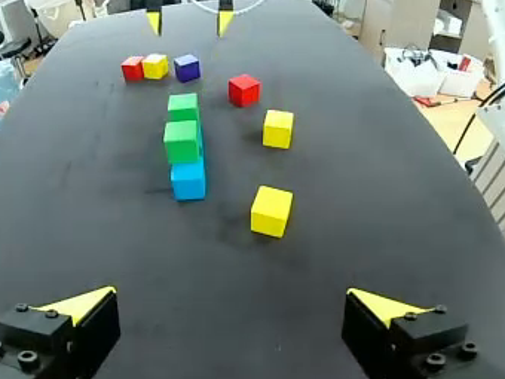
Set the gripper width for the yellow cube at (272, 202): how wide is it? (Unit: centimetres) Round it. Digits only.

3

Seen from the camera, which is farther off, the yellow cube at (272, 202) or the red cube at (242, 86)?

red cube

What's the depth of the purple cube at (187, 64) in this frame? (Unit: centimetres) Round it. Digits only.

45

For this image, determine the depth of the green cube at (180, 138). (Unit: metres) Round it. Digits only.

0.29

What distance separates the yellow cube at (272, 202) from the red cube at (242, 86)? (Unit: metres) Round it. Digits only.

0.19

